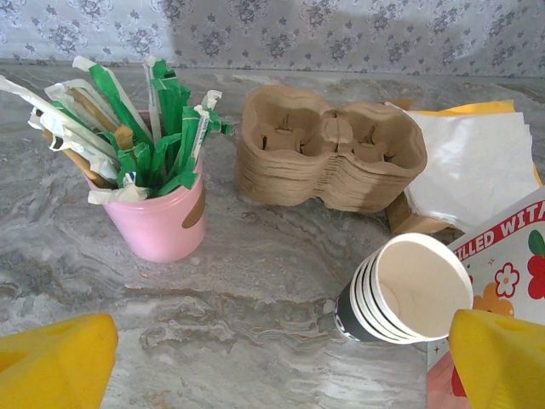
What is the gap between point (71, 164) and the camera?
0.462 meters

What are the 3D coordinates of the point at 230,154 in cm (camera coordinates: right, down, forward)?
(-7.0, -7.6, 50.6)

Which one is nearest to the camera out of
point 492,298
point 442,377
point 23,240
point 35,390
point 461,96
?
point 35,390

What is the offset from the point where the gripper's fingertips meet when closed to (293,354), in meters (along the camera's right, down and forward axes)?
(0.018, 0.137, 0.293)

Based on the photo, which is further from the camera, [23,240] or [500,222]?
[23,240]

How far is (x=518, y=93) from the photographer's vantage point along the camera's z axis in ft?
2.217

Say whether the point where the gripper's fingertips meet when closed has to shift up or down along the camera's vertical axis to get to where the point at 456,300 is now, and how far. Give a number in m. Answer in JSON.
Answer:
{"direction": "down", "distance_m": 0.049}

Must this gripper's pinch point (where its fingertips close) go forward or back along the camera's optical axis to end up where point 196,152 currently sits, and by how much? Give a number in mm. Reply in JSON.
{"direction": "forward", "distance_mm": 190}

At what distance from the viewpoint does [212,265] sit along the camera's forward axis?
1.384ft

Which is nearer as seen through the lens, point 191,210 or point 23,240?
point 191,210

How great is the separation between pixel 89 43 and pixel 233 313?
0.488 meters

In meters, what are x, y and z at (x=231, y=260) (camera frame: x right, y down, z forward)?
(-0.058, 0.071, 0.428)

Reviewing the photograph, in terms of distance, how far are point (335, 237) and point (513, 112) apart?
0.357 meters

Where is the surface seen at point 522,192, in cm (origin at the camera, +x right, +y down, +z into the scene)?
(34.9, -1.8, 47.0)

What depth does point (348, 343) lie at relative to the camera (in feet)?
1.309

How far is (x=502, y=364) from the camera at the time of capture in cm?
7.2

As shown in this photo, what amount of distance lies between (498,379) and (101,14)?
2.052ft

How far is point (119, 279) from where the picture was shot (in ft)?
1.307

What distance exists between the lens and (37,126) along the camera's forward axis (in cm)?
24.0

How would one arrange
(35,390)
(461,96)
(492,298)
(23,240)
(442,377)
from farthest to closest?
(461,96) → (23,240) → (442,377) → (492,298) → (35,390)

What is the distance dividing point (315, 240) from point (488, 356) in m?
0.381

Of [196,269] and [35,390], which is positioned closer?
[35,390]

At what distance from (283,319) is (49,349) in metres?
0.354

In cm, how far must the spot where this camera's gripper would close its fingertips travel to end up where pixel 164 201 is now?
22.6

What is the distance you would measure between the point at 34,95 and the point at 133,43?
41.5 centimetres

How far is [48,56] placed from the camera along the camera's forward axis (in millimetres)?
549

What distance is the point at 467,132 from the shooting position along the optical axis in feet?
1.702
